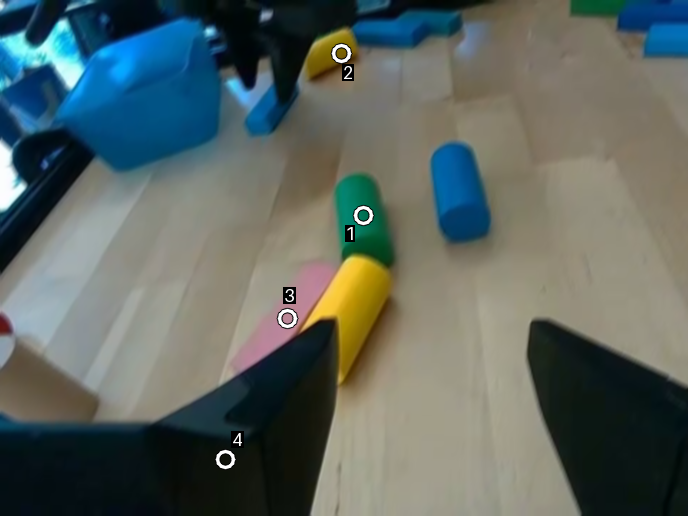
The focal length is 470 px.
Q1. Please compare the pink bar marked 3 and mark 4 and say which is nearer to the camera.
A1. mark 4

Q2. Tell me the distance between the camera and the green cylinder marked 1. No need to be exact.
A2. 270 mm

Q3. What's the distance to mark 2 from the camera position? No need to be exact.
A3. 486 mm

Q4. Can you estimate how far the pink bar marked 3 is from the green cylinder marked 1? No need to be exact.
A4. 73 mm

